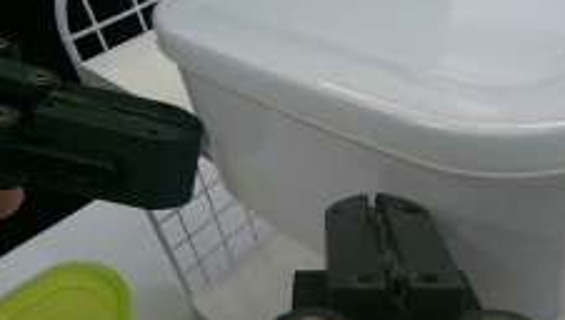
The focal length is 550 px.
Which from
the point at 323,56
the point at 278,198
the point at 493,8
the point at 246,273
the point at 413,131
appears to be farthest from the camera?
the point at 246,273

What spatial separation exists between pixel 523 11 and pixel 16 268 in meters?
0.475

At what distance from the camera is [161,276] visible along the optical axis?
440 millimetres

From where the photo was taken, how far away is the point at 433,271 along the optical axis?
0.078 m

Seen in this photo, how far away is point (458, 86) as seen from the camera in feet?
0.302

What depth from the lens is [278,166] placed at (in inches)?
6.52

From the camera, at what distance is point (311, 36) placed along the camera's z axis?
5.45 inches

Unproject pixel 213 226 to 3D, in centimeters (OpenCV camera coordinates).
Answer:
(-5.9, 5.8, 47.6)

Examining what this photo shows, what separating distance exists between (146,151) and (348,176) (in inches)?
2.37

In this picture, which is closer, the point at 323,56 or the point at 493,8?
the point at 323,56

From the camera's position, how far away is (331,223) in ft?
0.322

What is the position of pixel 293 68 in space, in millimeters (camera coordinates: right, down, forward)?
(3, -19, 114)

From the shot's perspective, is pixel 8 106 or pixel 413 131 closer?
pixel 413 131

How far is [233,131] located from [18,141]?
60 millimetres

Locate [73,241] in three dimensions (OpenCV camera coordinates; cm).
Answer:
(-18.6, 7.4, 49.9)

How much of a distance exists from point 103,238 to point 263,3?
378mm

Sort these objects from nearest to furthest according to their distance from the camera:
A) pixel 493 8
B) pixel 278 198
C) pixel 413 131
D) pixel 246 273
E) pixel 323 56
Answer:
pixel 413 131, pixel 323 56, pixel 493 8, pixel 278 198, pixel 246 273

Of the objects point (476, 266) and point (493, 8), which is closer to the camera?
point (476, 266)

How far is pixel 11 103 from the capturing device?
0.168 metres

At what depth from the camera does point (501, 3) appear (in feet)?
0.459

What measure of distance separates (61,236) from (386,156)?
18.11 inches

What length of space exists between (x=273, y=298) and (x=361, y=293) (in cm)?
31.5

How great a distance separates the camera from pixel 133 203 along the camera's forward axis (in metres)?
0.165
